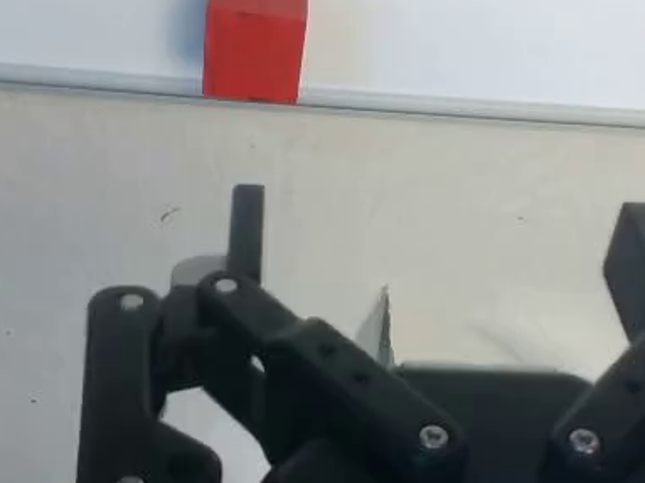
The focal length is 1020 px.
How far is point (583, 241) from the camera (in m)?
0.67
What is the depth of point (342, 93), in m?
0.58
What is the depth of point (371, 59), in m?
0.57
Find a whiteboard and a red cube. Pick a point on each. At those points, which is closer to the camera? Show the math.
Whiteboard: at (531, 0), depth: about 54.5 cm
Red cube: at (258, 27), depth: about 49.3 cm
Depths: 49.3 < 54.5
Closer: red cube
